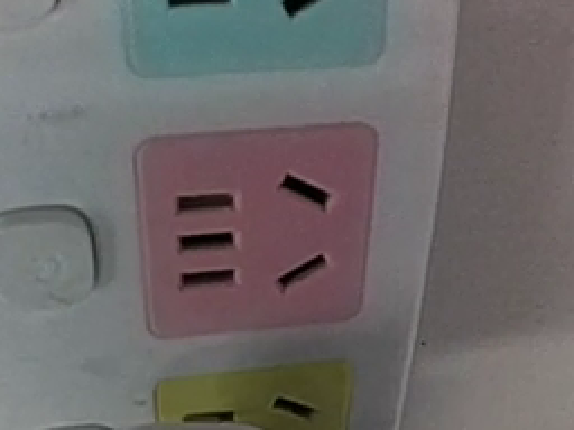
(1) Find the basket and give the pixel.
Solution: I don't see any basket in this image.
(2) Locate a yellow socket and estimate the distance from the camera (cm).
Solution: <254, 399>, 13cm
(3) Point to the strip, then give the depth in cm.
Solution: <21, 106>, 10cm
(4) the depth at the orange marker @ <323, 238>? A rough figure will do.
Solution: I don't see the orange marker anywhere in the frame.
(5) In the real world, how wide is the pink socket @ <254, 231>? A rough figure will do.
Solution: 3cm wide.
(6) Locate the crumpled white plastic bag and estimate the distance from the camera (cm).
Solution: I don't see the crumpled white plastic bag anywhere in the frame.
